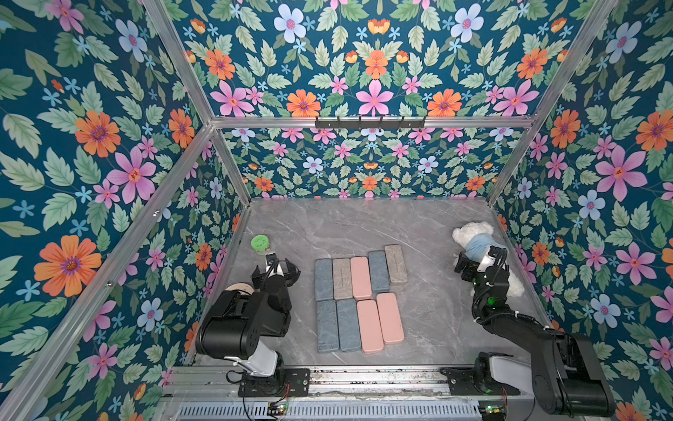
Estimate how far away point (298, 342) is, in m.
0.825
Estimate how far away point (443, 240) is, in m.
1.081
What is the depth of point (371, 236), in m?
1.091
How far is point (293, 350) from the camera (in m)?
0.813
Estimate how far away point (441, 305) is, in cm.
90.7
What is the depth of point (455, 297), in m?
0.919
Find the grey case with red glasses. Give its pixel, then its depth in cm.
(323, 279), 92.9 cm
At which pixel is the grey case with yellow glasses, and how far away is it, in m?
(347, 311), 0.858 m
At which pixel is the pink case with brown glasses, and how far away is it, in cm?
(360, 271), 95.3 cm
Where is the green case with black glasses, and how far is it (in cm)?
(396, 268), 95.9 cm
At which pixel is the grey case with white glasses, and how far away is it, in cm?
(328, 339), 80.2 cm
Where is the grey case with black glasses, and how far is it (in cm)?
(341, 267), 96.0 cm
